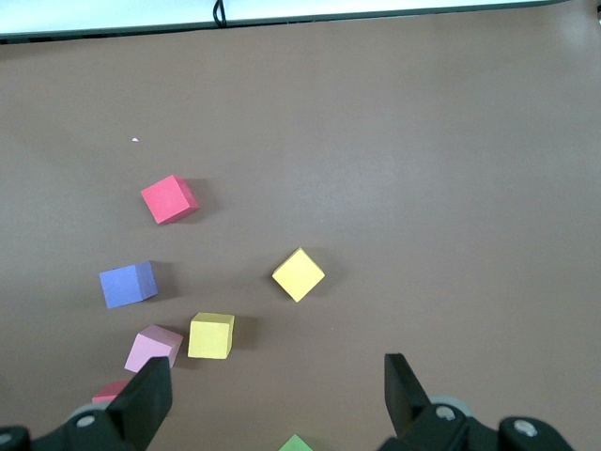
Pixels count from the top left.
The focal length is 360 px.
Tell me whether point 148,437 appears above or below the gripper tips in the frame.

Below

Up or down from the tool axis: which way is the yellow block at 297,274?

Down

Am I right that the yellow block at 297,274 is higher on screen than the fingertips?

Yes

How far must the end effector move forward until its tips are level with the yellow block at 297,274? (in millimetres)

About 424 millimetres

